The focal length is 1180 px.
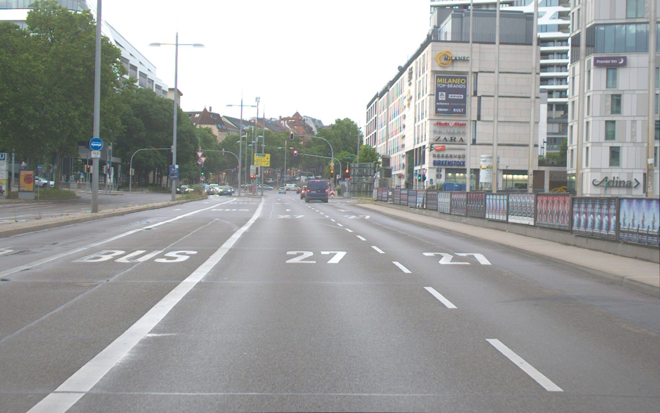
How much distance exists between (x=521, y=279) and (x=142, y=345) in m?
9.45

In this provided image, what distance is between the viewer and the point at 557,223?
30788 mm

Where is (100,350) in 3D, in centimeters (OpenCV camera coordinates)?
(-208, 134, 1074)

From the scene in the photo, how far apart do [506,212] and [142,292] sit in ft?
76.6

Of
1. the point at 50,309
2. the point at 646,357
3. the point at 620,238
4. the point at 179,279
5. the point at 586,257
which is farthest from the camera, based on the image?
the point at 620,238

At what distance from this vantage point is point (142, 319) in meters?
13.3

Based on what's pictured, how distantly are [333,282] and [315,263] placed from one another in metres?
4.25

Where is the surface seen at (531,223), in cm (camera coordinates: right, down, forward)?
(595, 61, 3438)

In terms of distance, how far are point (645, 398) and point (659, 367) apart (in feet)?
5.26

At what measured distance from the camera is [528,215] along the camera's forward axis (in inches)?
1359

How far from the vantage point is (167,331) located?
1215 centimetres

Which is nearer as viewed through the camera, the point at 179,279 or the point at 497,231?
the point at 179,279

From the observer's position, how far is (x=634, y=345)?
1138cm

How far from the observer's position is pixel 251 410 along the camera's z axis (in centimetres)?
797

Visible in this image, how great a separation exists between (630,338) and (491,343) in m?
1.48

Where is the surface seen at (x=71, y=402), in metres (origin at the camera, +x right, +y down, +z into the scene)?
(-1.78, 1.38, 8.19)

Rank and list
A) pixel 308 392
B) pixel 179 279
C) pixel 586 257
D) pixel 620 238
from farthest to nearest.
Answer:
pixel 620 238
pixel 586 257
pixel 179 279
pixel 308 392

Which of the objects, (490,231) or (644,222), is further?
(490,231)

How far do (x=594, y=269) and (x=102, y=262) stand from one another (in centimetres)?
915

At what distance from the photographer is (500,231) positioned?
3476cm

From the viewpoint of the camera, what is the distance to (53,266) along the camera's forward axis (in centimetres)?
2113

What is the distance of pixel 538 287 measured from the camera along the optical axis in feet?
58.3

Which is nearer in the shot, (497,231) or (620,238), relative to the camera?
(620,238)
